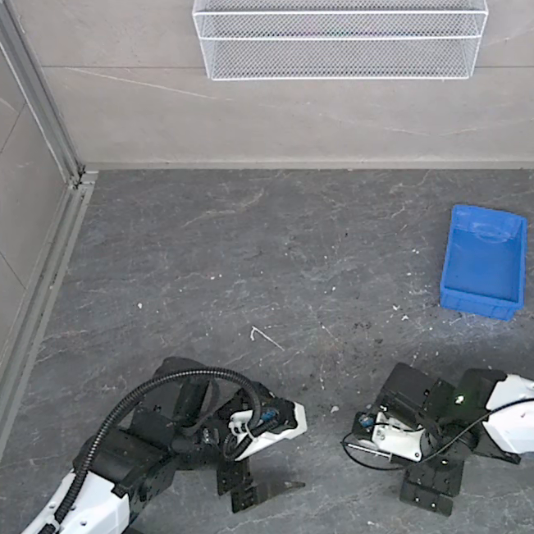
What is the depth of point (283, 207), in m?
1.171
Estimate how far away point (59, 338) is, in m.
0.990
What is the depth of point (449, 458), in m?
0.708
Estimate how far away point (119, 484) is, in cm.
55.8
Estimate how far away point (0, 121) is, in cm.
105.7
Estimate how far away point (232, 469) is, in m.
0.700
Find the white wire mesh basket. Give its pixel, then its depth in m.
(244, 35), 0.959 m
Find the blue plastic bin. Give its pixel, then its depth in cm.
(484, 250), 109.9 cm
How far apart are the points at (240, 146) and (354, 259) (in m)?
0.356
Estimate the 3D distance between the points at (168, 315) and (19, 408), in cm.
25.9
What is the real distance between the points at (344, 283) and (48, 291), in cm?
52.6
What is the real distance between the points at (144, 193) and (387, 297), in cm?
52.9
